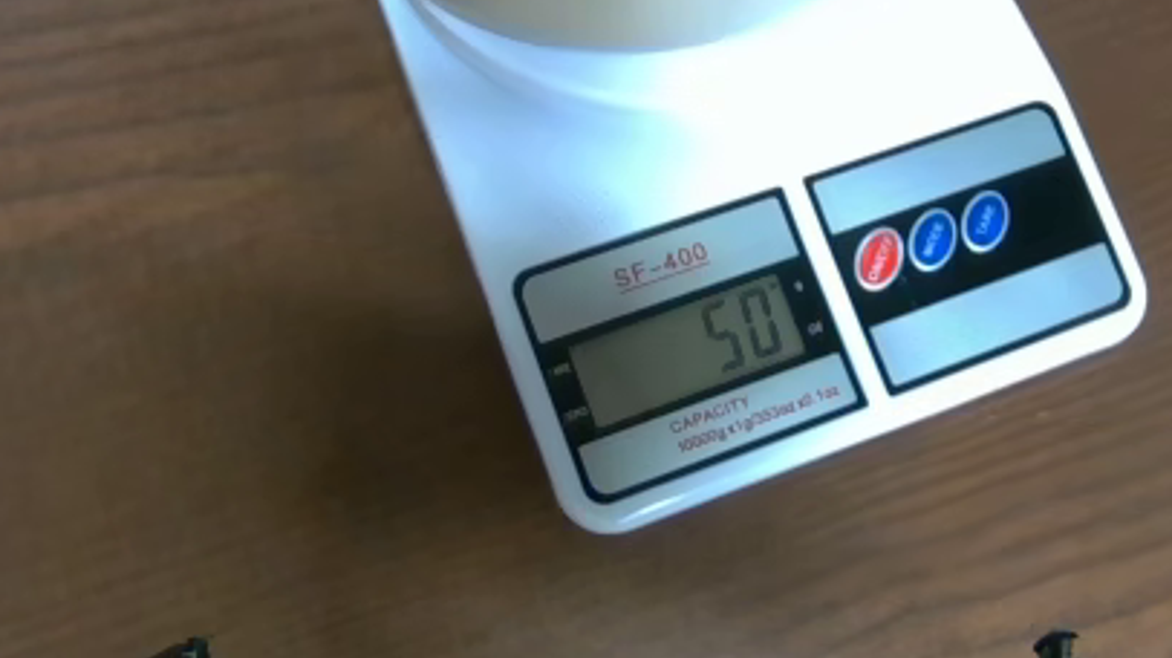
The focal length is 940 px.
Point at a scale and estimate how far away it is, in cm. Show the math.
Pixel: (789, 223)
Edges: (472, 258), (1041, 49)
Apparent span = sqrt((1041 - 472)**2 + (258 - 49)**2) = 606 px
Actual span ~ 15.1 cm
Distance from the camera = focal length * actual span / apparent span = 940 * 15.1 / 606 = 23.4 cm
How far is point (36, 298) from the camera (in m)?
0.23
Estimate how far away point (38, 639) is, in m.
0.21
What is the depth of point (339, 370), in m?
0.23
